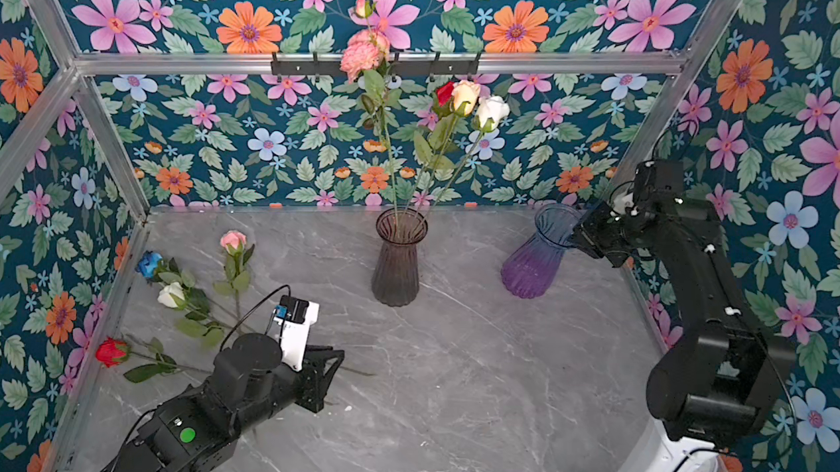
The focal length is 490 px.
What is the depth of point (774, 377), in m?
0.466
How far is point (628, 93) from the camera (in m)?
1.015
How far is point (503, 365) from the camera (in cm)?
95.5
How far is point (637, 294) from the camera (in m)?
1.123
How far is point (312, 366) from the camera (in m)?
0.614
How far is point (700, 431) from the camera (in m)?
0.543
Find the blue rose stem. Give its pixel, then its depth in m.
(150, 265), 1.048 m
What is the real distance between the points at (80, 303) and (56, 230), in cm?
17.1
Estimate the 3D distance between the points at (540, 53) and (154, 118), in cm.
80.8
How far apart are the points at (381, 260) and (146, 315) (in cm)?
51.0
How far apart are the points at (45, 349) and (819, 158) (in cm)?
131.1
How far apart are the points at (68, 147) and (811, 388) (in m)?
1.341
